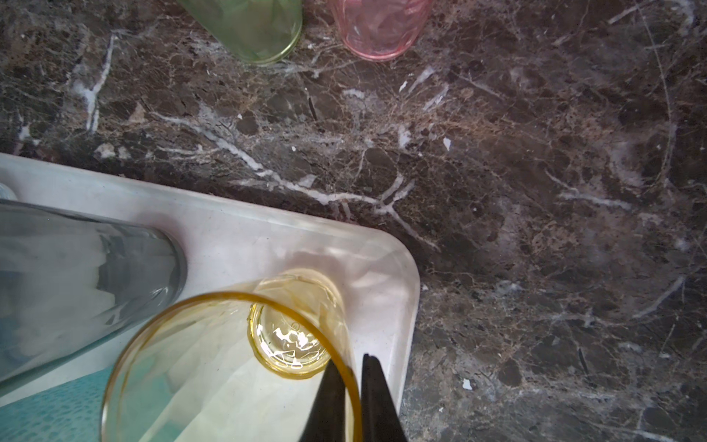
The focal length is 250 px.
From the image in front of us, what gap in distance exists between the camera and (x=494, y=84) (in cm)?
17.6

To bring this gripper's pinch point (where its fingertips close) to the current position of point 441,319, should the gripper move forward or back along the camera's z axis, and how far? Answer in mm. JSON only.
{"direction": "forward", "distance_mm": 80}

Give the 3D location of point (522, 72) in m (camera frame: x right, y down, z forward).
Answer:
(0.122, -0.104, 0.175)

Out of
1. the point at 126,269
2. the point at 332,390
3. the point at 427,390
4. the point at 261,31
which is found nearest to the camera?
the point at 332,390

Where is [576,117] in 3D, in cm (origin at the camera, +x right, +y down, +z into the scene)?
(15.8, -7.3, 17.3)

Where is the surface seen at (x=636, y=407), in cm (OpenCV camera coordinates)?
(19.3, 11.2, 16.7)

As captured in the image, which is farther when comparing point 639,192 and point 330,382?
point 639,192

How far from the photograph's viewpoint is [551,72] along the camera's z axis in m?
0.174

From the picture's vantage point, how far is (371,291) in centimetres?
17.3

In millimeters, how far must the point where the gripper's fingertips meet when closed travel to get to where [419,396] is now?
110

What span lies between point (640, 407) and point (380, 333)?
180 millimetres

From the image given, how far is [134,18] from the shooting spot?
0.621 feet

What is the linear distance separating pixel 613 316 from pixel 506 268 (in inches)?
3.03

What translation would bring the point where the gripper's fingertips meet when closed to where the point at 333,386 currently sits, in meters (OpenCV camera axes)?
(-0.004, -0.005, -0.018)

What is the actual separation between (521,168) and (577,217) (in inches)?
1.93

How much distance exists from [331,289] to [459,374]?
0.344ft

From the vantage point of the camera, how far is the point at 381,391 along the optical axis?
7.3 cm

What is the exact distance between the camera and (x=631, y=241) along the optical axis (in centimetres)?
16.9

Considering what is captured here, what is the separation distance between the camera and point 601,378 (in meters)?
0.168

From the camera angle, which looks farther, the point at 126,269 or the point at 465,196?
the point at 465,196

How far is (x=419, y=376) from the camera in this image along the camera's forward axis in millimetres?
174

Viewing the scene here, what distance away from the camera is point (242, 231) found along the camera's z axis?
0.177 m

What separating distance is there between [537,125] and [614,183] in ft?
0.209

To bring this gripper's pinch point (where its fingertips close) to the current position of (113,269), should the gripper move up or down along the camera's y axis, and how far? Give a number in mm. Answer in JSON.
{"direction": "up", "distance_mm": 32}

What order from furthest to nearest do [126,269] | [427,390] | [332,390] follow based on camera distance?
[427,390], [126,269], [332,390]

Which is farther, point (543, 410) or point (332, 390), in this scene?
point (543, 410)

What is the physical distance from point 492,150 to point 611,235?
9.6 cm
